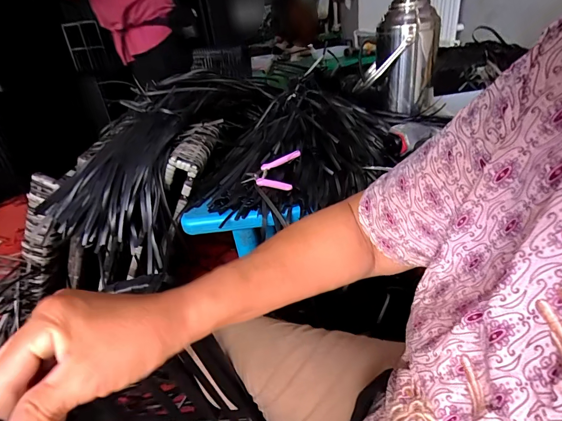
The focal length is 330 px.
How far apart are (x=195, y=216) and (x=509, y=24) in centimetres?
162.8

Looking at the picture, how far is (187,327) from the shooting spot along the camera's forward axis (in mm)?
232

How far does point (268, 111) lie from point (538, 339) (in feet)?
2.927

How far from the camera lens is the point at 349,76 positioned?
118.3cm

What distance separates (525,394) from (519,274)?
0.061 m

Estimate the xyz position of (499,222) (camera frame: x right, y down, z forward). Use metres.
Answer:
(0.146, 0.008, 0.222)

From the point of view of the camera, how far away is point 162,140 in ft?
2.513

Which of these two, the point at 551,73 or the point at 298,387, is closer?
the point at 551,73

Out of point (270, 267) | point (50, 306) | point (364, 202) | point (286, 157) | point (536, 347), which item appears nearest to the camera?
point (536, 347)

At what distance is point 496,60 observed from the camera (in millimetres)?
1111

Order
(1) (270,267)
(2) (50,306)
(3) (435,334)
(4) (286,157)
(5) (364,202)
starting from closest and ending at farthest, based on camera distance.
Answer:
(2) (50,306)
(3) (435,334)
(1) (270,267)
(5) (364,202)
(4) (286,157)

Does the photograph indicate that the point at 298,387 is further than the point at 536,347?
Yes

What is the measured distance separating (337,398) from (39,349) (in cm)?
32.4

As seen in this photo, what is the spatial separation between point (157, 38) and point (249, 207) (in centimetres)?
111.2

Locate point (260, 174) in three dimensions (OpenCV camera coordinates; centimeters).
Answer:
(-5.0, -8.7, 79.9)

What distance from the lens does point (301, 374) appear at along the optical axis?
0.411 metres

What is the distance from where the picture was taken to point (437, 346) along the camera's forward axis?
235mm

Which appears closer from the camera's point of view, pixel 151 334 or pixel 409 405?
pixel 151 334

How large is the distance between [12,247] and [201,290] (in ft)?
6.516

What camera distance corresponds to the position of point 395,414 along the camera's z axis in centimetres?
26.2

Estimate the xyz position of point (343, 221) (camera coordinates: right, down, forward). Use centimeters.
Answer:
(6.3, 1.1, 33.7)

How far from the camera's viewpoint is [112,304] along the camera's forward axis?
0.722 feet

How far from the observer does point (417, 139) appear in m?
0.774
